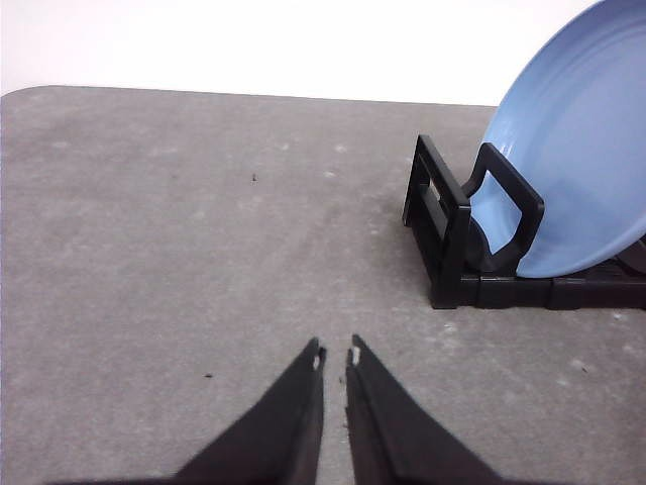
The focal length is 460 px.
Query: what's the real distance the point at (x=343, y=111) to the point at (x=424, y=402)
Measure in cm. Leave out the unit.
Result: 49
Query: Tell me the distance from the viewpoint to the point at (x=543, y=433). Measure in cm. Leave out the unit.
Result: 24
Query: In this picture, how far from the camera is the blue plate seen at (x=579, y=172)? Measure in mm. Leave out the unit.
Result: 324
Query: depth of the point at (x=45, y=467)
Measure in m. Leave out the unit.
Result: 0.20
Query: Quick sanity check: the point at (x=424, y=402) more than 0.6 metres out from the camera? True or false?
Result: false
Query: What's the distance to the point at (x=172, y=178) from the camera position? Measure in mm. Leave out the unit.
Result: 450
